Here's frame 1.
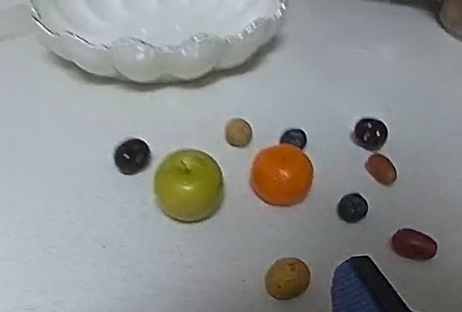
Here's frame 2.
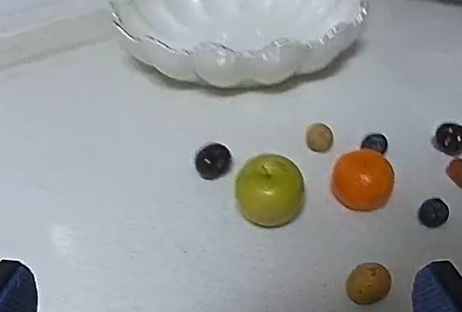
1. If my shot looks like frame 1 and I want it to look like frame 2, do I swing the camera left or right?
left
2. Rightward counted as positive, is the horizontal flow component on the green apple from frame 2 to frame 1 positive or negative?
negative
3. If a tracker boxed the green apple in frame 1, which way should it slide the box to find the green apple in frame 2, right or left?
right
